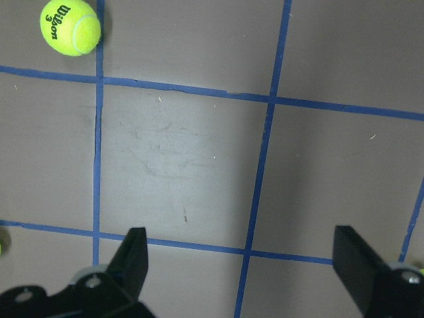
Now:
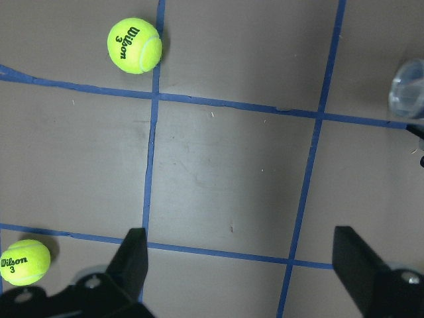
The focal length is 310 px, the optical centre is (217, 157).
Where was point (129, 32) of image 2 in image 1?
[59, 10]
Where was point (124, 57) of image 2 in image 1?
[55, 37]
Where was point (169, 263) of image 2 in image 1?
hidden
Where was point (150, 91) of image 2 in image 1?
[94, 74]
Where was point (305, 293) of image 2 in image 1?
[263, 284]
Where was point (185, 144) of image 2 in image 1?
[133, 131]
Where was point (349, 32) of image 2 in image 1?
[300, 10]
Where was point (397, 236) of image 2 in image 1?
[357, 226]
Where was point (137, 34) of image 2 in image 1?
[67, 12]
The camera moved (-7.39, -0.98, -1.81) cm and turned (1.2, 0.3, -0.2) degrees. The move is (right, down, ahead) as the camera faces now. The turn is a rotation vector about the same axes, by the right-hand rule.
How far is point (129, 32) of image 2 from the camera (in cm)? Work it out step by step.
In image 1: (59, 10)
Lens distortion: small
With the camera's turn undone = (59, 10) rotated by (-1.2, -0.3, 0.2) degrees = (59, 17)
Parallax in x = 59 − 129 = -70 px
Pixels from centre = 59 − 217 = -158 px
Depth = (focal length × move right − pixels from centre × move ahead) ÷ parallax = (310 × (-7.39) − (-158) × (-1.81)) ÷ (-70) = (-2290.9 − 285.98) ÷ (-70) = -2576.88 ÷ (-70) = 36.8 cm
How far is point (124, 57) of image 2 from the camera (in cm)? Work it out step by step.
In image 1: (55, 37)
Lens distortion: small
With the camera's turn undone = (55, 37) rotated by (-1.2, -0.3, 0.2) degrees = (55, 44)
Parallax in x = 55 − 124 = -69 px
Pixels from centre = 55 − 217 = -162 px
Depth = (focal length × move right − pixels from centre × move ahead) ÷ parallax = (310 × (-7.39) − (-162) × (-1.81)) ÷ (-69) = (-2290.9 − 293.22) ÷ (-69) = -2584.12 ÷ (-69) = 37.5 cm
